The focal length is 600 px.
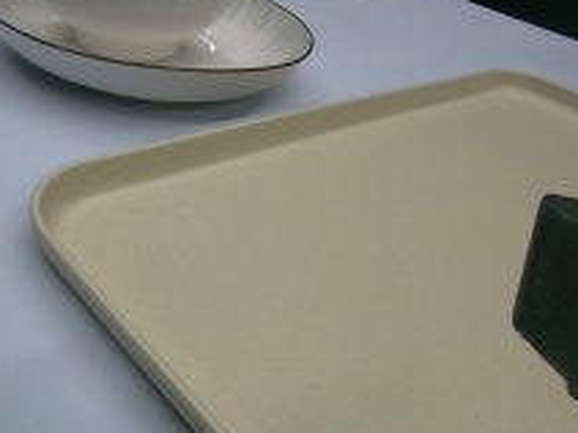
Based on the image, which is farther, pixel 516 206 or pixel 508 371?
pixel 516 206

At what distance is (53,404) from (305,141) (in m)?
0.19

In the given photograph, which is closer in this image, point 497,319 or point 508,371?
point 508,371

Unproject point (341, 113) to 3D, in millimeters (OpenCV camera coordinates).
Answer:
(25, -52, 314)

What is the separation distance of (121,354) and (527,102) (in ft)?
1.18

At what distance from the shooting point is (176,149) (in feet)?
0.79

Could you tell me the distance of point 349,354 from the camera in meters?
0.18

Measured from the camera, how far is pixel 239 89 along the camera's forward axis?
0.29 meters

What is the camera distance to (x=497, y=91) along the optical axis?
1.419 ft

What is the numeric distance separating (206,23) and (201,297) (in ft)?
0.58

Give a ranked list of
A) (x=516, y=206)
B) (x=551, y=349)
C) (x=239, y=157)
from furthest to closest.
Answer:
(x=516, y=206) > (x=239, y=157) > (x=551, y=349)

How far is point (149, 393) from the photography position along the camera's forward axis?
0.15m

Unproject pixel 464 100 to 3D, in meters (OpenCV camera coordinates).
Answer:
(0.110, -0.074, 0.403)

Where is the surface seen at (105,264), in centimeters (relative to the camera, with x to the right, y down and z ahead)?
(-6.0, 1.5, 18.6)

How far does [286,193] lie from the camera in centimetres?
25.2

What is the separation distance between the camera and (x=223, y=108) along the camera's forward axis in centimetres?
31.2

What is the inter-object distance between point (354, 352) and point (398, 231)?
0.08 metres

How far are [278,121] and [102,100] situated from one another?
0.290 feet

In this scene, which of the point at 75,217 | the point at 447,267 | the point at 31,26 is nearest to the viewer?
the point at 75,217

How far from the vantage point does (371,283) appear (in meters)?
0.21

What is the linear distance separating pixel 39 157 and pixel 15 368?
4.36 inches

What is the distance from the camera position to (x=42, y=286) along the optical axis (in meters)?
0.17

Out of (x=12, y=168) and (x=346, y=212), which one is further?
(x=346, y=212)
